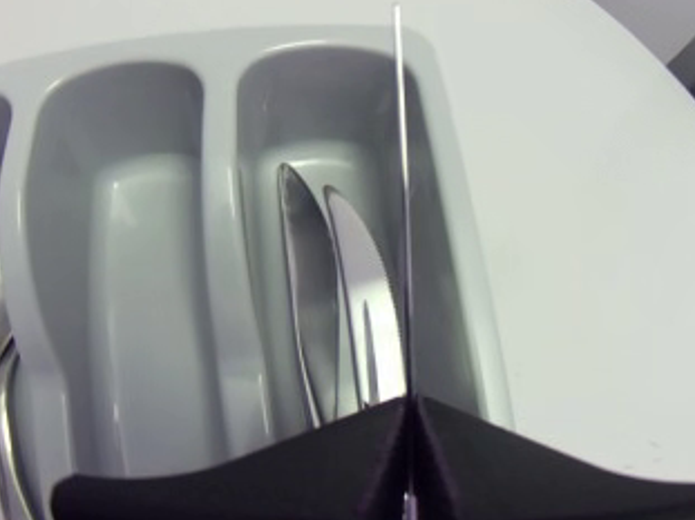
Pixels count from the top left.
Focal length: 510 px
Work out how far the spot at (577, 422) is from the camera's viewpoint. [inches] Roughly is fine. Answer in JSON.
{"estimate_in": 7}
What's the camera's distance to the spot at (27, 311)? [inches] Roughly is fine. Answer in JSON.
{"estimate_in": 5}
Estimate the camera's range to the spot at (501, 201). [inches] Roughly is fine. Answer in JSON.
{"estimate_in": 8}
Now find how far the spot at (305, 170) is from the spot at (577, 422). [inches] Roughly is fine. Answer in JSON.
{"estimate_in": 6}
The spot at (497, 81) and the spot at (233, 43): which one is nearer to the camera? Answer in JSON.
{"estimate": "spot at (233, 43)"}
